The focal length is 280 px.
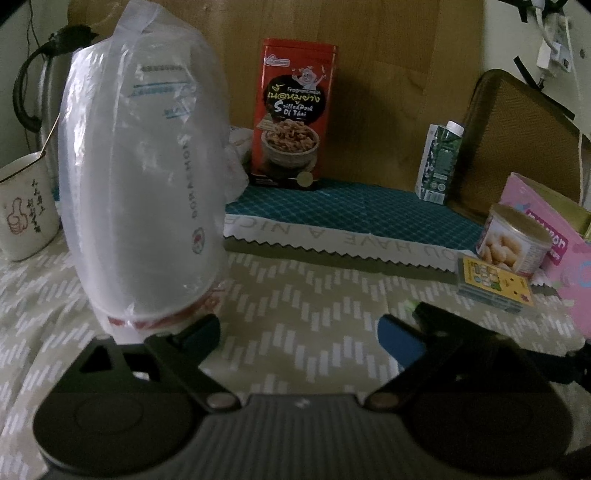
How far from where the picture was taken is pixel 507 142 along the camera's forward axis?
0.358 metres

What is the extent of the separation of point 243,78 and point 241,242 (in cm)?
29.7

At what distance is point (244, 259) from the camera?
0.209 metres

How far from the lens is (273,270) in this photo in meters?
0.202

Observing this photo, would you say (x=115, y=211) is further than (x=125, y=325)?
No

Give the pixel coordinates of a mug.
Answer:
[26, 211]

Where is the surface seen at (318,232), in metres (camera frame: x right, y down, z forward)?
(0.014, -0.018, 0.254)

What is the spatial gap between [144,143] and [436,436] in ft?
0.411

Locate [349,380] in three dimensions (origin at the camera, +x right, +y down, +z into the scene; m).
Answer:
(0.025, 0.069, 0.136)

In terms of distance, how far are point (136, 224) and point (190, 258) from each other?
3.6 centimetres

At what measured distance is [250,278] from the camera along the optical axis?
0.193 meters

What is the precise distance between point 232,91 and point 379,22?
0.842 feet

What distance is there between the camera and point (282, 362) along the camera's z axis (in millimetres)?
141

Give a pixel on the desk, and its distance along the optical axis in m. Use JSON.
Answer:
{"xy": [303, 303], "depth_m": 0.178}

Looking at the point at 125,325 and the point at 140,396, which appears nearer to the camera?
the point at 140,396

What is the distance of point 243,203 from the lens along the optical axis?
28.7 cm

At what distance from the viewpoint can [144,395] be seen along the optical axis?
0.181 ft

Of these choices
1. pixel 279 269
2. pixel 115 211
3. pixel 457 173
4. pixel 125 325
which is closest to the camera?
pixel 115 211

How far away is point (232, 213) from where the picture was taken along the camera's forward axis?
26.5 centimetres
